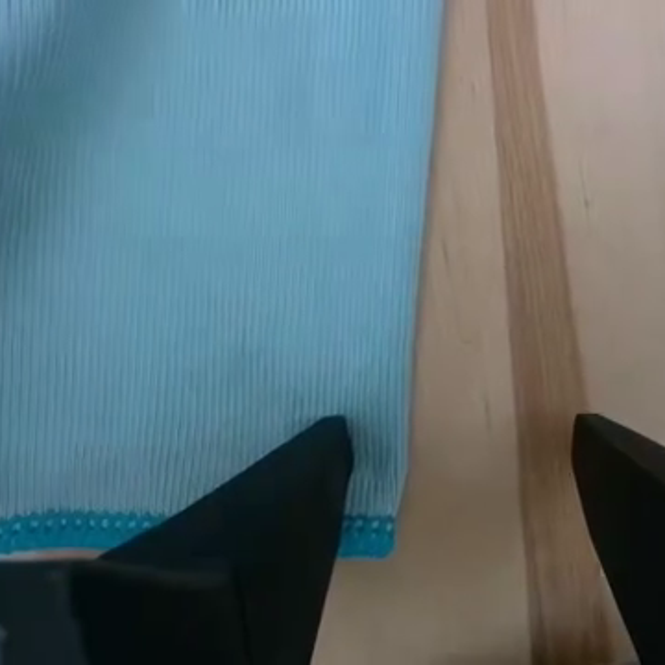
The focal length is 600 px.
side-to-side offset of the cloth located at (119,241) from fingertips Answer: Approximately 57 mm left.
